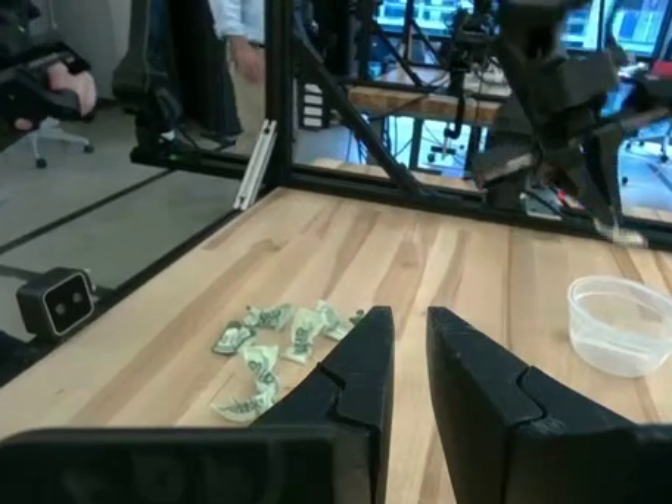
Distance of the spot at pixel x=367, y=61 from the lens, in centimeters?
210.6
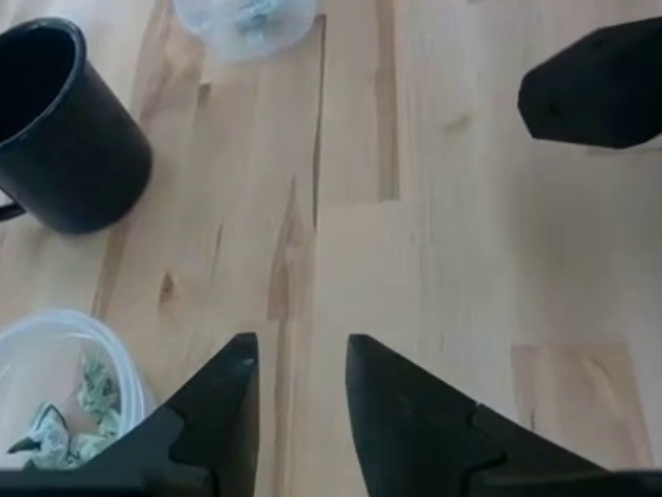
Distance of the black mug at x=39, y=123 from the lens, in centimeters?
25.3
